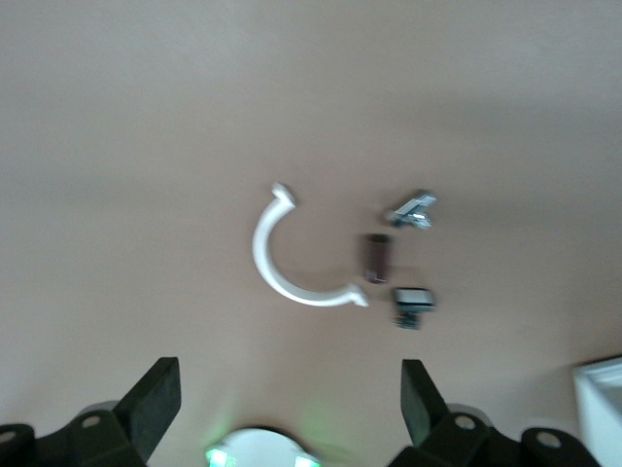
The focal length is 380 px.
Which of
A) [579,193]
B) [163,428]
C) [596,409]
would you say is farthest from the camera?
[596,409]

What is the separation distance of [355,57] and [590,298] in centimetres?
45.7

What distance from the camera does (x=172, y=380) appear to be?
0.473ft

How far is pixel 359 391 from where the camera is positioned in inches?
24.28

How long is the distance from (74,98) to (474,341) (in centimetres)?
62.9

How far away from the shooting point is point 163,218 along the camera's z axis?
506mm

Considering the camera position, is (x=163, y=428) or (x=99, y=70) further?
(x=99, y=70)

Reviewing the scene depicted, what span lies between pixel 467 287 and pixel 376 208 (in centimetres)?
17.7

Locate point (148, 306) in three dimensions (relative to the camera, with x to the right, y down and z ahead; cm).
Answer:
(-25.1, 10.5, 56.8)

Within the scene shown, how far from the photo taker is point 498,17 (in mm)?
391

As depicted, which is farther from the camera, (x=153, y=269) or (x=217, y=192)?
(x=153, y=269)

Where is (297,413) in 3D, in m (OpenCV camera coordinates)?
(-0.028, 0.301, 0.644)

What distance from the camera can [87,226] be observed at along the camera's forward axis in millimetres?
516

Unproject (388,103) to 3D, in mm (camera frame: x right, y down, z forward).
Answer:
(85, -154, 432)

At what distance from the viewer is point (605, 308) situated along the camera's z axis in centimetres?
52.9

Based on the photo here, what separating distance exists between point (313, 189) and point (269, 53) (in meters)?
0.164

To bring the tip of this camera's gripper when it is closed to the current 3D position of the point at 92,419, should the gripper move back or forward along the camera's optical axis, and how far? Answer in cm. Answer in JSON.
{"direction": "back", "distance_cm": 6.0}

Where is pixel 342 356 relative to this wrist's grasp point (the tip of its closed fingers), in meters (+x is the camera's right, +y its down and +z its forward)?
(0.055, 0.123, 0.424)

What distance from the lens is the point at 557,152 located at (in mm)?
444

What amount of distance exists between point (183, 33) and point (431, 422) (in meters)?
0.448

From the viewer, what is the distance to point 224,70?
1.398 feet

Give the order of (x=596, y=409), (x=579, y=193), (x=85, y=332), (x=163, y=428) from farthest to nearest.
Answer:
(x=85, y=332)
(x=596, y=409)
(x=579, y=193)
(x=163, y=428)

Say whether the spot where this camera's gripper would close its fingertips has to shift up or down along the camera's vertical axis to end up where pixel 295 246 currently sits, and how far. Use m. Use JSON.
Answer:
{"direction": "up", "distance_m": 0.050}

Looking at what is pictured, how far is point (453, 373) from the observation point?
1.937 feet

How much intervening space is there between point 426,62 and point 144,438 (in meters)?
0.428

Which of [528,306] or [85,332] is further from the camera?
[85,332]

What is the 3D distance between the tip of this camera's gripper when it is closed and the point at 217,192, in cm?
36.3
